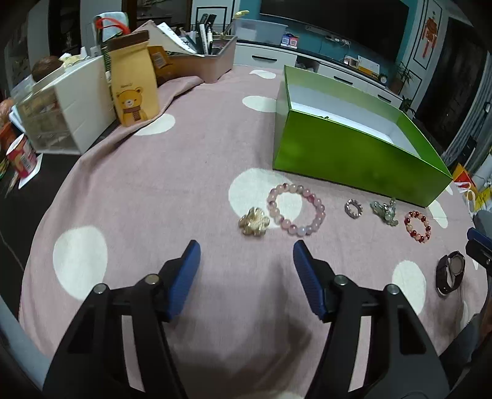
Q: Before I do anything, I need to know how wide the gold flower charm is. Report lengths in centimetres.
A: Approximately 2.4 cm
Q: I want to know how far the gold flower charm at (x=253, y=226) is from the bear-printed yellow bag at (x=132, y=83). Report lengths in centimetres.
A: Approximately 23.7 cm
